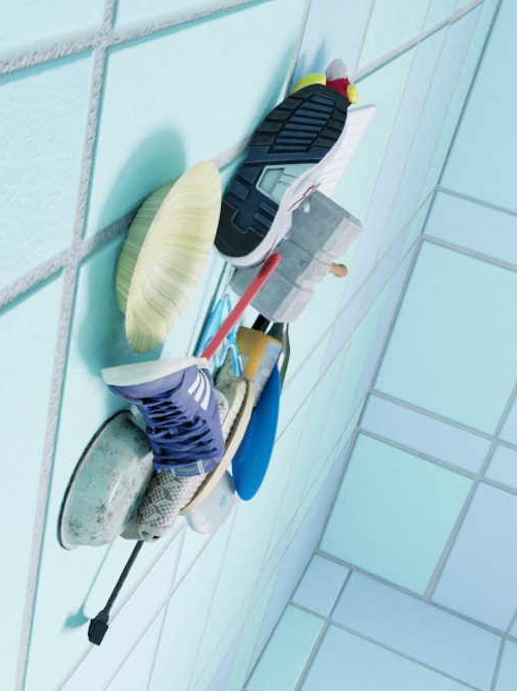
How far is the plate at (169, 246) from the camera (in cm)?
86.4
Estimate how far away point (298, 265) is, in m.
1.26
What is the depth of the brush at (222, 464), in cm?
119.0
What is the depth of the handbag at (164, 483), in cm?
108.3
